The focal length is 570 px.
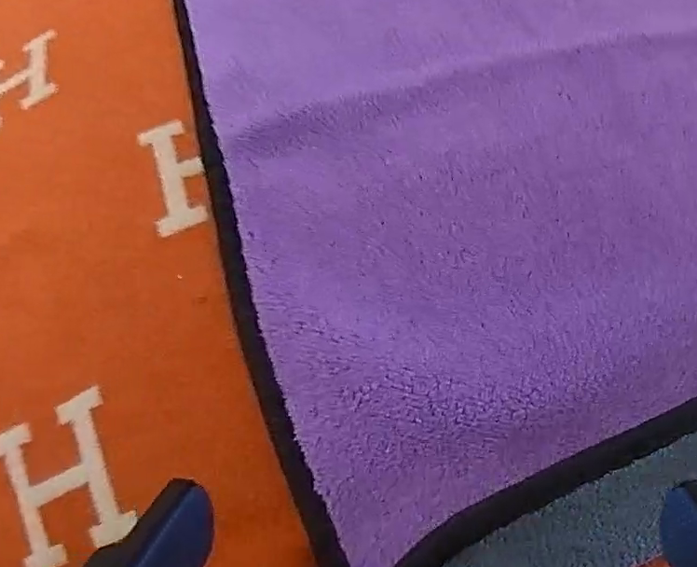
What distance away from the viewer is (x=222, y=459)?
0.496ft

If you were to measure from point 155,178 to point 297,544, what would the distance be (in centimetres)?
12.5

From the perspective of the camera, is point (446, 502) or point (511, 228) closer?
point (446, 502)

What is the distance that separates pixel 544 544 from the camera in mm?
117

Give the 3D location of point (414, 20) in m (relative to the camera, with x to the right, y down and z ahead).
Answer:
(0.022, -0.100, 0.200)

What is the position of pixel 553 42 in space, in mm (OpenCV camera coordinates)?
(74, -93, 193)

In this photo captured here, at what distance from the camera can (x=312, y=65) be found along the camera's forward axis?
194mm

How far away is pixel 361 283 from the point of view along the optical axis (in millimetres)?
163

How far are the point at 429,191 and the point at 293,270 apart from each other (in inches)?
1.87

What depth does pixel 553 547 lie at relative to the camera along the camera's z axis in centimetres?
11.8

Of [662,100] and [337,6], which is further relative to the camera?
[337,6]

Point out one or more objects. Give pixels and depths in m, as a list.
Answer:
- orange blanket (63, 275): 0.177 m

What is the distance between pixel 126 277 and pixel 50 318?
30 mm

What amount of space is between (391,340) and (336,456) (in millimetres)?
35

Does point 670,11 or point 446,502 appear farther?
point 670,11

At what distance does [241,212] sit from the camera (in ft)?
0.572

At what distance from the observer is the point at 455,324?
0.513 feet

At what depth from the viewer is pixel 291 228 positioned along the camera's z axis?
17.0 centimetres
